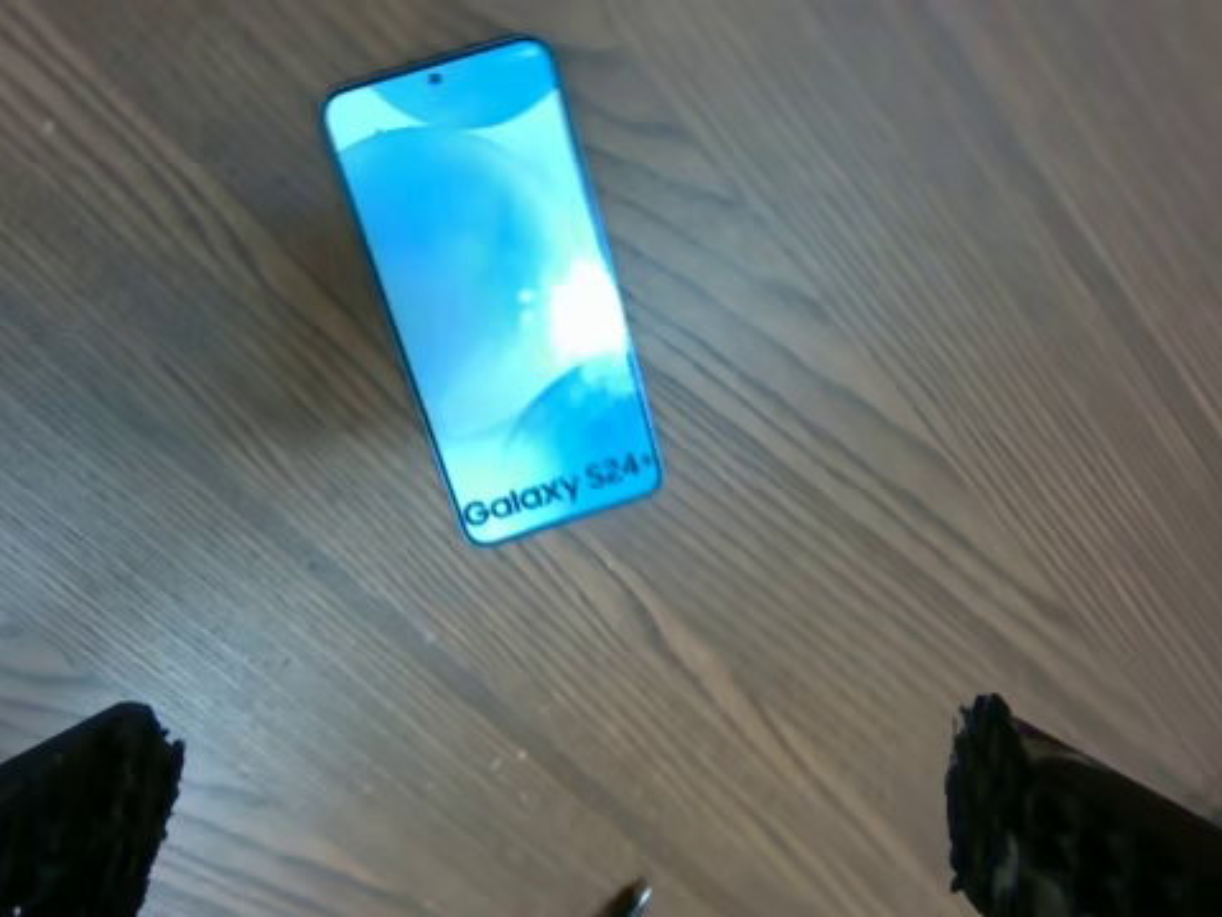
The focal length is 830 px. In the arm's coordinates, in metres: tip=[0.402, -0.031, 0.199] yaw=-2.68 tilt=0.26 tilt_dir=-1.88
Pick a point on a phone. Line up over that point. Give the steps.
Phone: pixel (449, 128)
Spot straight below the gripper: (463, 407)
Gap right in the image ≈ -0.002 m
Gap up in the image ≈ 0.089 m
Image right, in the arm's axes = (cos(yaw), sin(yaw)) = (cos(-2.68), sin(-2.68)) = (-0.895, -0.445)
Image up, in the arm's axes = (-sin(yaw), cos(yaw)) = (0.445, -0.895)
Move = gap right · image right + gap up · image up = -0.002 · (-0.895, -0.445) + 0.089 · (0.445, -0.895) = (0.041, -0.079) m
Goal = tip + move = (0.402, -0.031) + (0.041, -0.079) = (0.443, -0.110) m
Length of the move = √(0.041² + (-0.079)²) = 0.089 m
Already lined up (within 0.02 m)? 0.089 ≥ 0.02, so no
